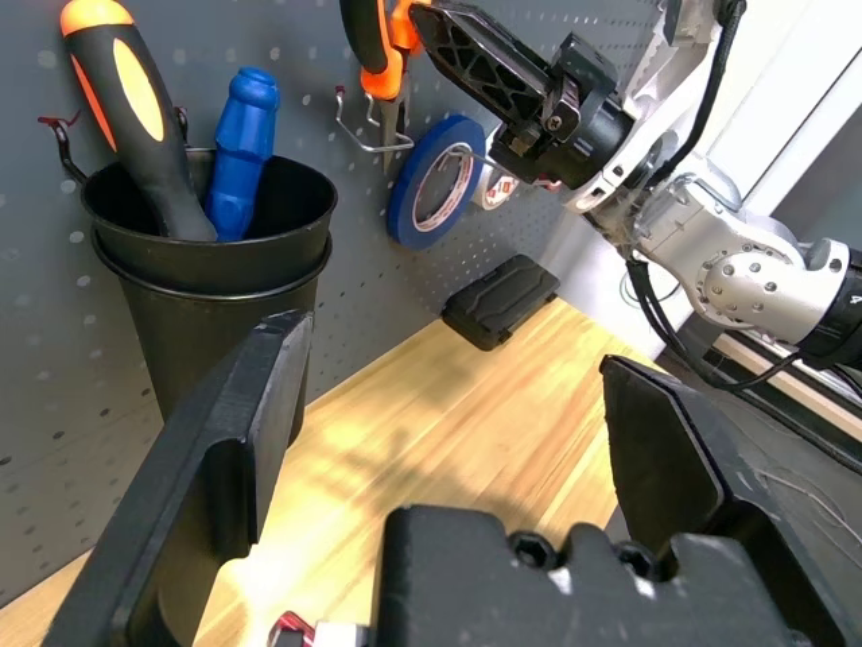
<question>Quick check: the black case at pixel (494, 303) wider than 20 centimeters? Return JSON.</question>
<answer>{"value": false}</answer>
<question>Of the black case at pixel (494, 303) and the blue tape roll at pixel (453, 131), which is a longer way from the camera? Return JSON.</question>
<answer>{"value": "black case"}</answer>
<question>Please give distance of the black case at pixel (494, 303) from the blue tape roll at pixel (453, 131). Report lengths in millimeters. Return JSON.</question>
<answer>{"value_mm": 304}</answer>
